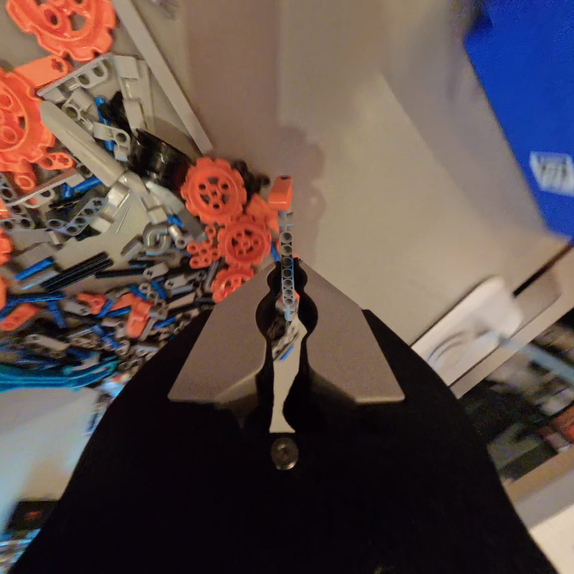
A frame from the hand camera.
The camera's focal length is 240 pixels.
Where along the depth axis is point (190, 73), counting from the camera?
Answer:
5.2 inches
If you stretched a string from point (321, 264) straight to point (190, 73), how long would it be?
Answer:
6.1 inches
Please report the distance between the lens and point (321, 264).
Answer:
8.7 inches
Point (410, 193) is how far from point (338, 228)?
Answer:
2.8 inches
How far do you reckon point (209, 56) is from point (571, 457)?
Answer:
16.4 inches
